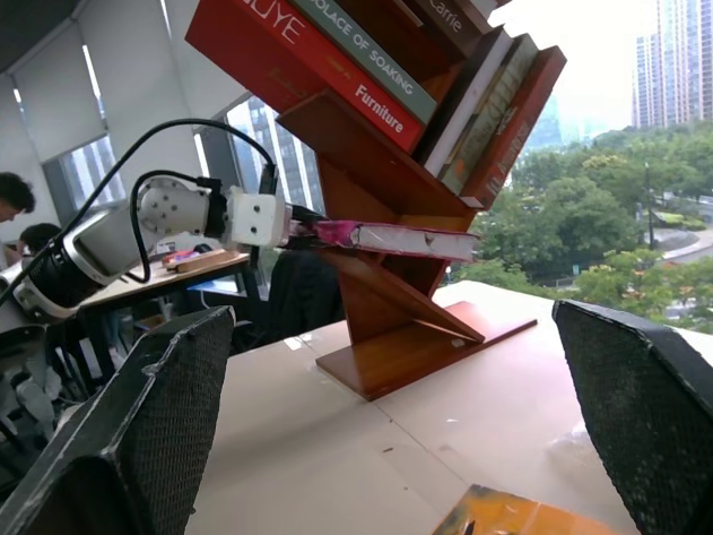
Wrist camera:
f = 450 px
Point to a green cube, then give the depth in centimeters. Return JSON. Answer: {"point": null, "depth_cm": null}
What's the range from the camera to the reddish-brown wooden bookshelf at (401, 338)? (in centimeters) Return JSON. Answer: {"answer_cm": 65.5}
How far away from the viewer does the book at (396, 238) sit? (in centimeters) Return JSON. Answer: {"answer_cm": 44.6}
